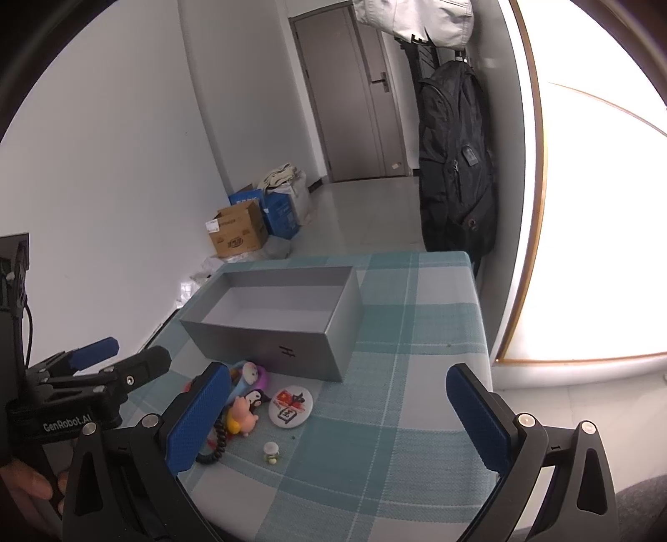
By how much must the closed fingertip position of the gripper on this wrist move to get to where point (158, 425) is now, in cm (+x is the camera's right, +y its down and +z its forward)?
(-5.7, 0.6, -7.3)

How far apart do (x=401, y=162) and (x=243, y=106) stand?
5.067 ft

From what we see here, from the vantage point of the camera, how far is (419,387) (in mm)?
197

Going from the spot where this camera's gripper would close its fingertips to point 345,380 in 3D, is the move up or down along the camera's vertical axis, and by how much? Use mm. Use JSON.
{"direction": "down", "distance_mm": 45}

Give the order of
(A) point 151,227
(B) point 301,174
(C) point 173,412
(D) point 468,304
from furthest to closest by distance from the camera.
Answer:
1. (B) point 301,174
2. (A) point 151,227
3. (D) point 468,304
4. (C) point 173,412

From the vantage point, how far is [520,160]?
0.851ft

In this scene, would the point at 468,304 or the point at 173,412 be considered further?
the point at 468,304

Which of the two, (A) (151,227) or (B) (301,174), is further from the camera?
(B) (301,174)

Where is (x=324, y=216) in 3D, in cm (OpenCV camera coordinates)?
(-10.8, -52.8, 178.9)

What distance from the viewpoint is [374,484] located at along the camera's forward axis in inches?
5.47

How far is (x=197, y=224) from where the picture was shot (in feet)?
3.815

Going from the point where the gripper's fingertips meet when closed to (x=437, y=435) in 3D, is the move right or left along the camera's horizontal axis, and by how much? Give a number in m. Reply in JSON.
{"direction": "right", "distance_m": 0.071}

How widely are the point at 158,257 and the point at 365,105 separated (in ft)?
7.099

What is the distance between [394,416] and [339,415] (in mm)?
45

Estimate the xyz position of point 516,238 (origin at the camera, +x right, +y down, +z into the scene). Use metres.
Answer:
(0.277, -0.081, 0.330)

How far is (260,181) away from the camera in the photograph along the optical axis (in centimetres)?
165.8

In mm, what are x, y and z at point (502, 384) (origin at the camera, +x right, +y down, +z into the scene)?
(414, 240, 528)

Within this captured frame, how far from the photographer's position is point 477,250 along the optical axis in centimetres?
48.5

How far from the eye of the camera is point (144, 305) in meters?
0.904

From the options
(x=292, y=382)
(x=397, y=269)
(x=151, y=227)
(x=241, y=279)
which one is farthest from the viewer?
(x=151, y=227)

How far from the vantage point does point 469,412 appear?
0.256 feet

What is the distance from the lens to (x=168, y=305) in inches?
40.37

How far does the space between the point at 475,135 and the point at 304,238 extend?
4.206 ft

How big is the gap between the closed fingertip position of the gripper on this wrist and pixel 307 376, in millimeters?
113

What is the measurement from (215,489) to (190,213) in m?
1.299

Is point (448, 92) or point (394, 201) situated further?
point (394, 201)

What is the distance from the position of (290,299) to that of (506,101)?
42.5 centimetres
